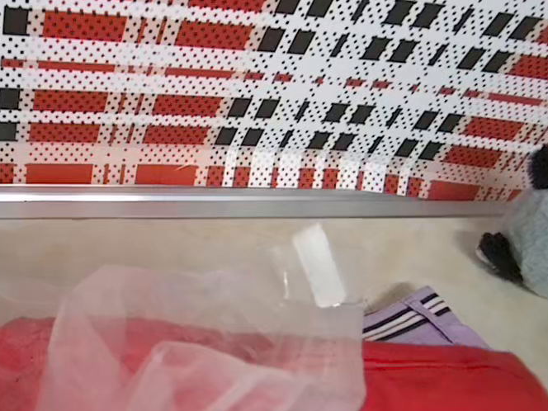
(1) Tell which is farther away: the surface at (89, 204) or the surface at (372, 90).
[1] the surface at (372, 90)
[2] the surface at (89, 204)
Solution: [1] the surface at (372, 90)
(2) Guess how far the surface at (418, 37) is from the lens.
[1] 39.1 in
[2] 24.0 in
[3] 63.5 in
[4] 14.8 in
Solution: [2] 24.0 in
(3) Depth-wise, how much farther is the surface at (527, 54) than the surface at (116, 153)?
[1] 3.0 in
[2] 5.5 in
[3] 1.6 in
Solution: [2] 5.5 in
